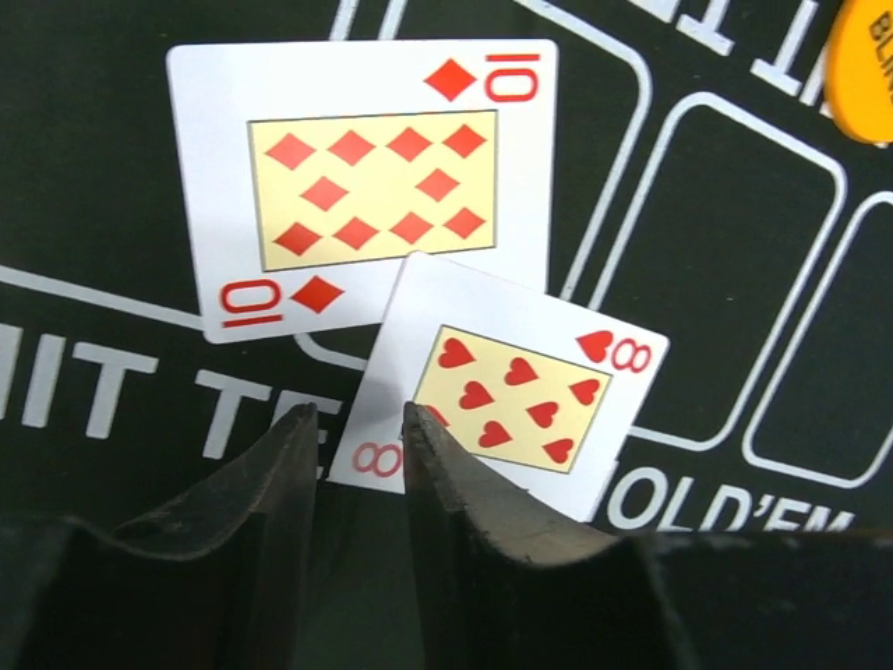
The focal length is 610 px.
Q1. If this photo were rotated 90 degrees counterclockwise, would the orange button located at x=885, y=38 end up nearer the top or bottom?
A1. top

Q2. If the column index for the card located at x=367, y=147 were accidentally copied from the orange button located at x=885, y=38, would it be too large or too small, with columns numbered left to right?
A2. too large

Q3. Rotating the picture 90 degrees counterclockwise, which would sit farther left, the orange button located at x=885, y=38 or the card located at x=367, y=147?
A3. the orange button

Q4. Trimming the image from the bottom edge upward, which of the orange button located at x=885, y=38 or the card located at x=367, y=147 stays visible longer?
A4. the orange button

